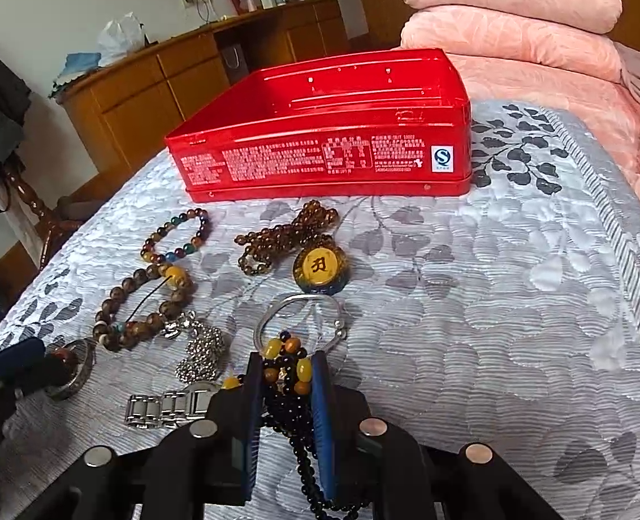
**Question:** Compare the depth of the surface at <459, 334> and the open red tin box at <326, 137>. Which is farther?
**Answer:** The open red tin box at <326, 137> sits farther back.

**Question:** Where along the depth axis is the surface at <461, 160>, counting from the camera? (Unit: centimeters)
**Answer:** Maybe 22.0 centimetres.

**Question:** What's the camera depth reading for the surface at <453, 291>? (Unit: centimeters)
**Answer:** It's 17.8 centimetres away.

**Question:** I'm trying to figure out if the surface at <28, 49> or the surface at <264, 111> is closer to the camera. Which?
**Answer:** Going with the surface at <264, 111>.

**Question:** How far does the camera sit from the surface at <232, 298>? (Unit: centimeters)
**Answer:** I'd say 20.6 centimetres.

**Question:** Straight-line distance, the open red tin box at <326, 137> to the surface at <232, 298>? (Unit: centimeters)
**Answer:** ~12.6 centimetres

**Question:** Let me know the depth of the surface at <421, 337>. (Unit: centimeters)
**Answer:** Looks like 16.1 centimetres.

